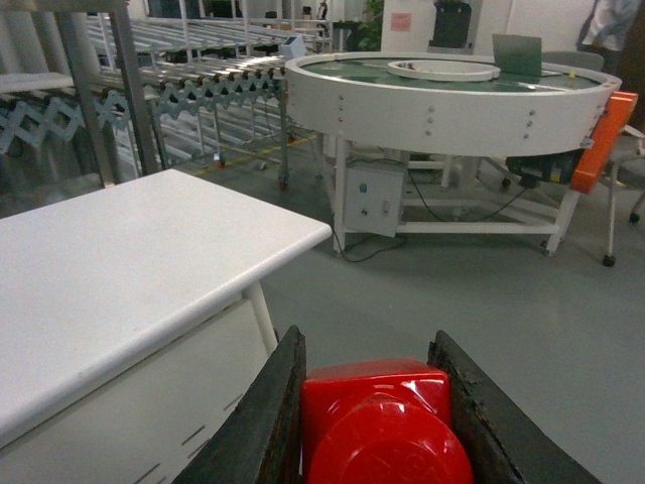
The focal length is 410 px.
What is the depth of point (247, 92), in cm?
230.4
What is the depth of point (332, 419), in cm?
7.7
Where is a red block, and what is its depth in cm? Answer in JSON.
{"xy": [374, 417], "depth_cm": 6.9}
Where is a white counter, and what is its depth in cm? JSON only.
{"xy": [122, 261], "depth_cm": 61.7}
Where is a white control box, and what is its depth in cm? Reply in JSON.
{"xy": [370, 199], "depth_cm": 183.4}
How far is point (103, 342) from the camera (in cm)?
46.5
